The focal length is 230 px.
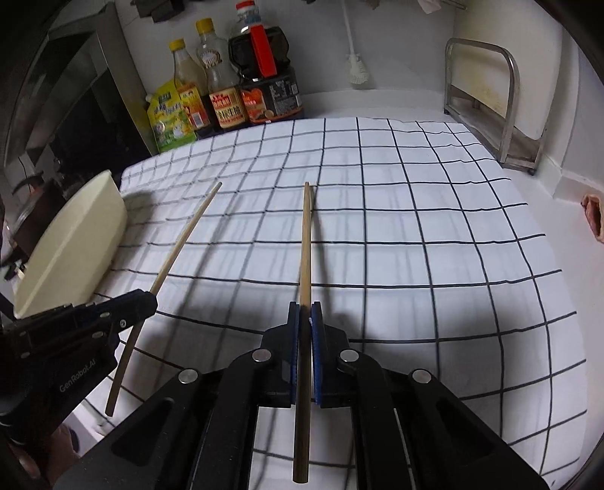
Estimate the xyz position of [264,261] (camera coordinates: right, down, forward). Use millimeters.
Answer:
(-31, 4, 184)

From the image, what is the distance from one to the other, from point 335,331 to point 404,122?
1.062 feet

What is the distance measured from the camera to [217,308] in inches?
6.50

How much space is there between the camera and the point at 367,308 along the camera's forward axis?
0.473 feet

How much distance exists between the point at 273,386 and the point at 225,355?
89 millimetres

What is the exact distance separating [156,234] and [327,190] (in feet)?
0.69

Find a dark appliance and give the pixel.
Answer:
(67, 97)

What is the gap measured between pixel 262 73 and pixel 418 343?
1.316 ft

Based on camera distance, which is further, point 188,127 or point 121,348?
point 188,127

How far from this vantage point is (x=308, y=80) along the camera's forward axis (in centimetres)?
35.4

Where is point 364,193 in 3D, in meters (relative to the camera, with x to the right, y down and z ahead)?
(0.059, -0.061, 0.213)

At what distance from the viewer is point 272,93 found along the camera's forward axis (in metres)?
0.30

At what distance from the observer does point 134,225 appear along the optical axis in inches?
10.70

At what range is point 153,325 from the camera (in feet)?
0.54

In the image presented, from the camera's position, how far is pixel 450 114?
31.8 centimetres

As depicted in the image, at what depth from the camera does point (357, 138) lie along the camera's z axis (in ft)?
0.89

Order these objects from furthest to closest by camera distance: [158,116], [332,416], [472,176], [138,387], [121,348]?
[158,116], [472,176], [121,348], [138,387], [332,416]

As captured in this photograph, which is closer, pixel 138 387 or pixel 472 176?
pixel 138 387
